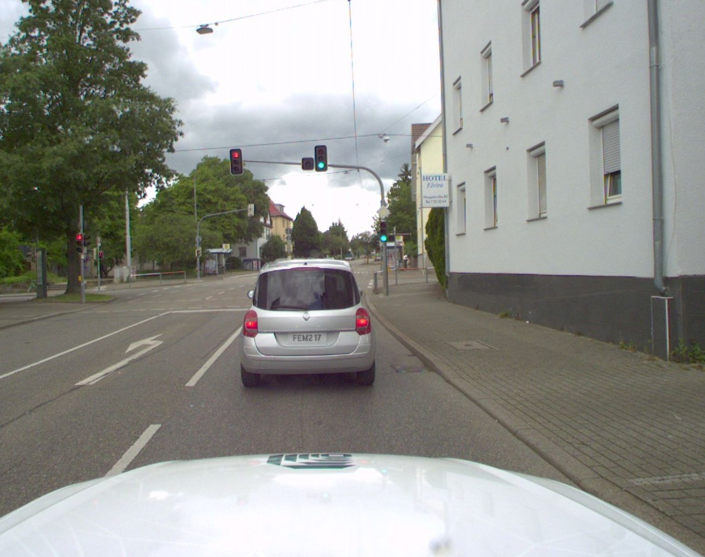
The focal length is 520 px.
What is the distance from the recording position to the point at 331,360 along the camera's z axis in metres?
5.91

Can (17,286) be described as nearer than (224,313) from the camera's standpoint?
No

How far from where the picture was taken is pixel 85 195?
2446 cm

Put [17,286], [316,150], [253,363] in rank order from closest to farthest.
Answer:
[253,363]
[316,150]
[17,286]

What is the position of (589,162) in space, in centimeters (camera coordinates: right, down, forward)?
(377, -186, 875)

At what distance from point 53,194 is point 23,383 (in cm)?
1943

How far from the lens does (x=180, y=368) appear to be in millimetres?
7343

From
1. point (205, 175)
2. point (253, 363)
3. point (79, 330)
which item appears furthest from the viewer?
point (205, 175)

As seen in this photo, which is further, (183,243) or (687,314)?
(183,243)

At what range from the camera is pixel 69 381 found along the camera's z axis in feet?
21.8

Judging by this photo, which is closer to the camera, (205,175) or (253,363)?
(253,363)

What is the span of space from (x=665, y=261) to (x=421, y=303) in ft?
32.4

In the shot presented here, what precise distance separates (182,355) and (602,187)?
7354 mm

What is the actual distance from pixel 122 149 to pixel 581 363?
85.9 ft

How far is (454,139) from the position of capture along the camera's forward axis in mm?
15497

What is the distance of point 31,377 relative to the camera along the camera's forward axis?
7.03 meters

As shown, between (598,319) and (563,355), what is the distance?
4.65 feet

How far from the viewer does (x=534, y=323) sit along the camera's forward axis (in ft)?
35.5

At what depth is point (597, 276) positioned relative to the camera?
8623 millimetres

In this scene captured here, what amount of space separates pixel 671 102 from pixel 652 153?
64 cm

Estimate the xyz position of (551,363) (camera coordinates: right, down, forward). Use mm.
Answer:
(2556, 1092, 7161)

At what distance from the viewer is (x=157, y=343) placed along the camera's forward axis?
972 cm

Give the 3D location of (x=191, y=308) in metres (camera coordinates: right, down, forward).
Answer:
(-5.64, 1.03, 17.49)
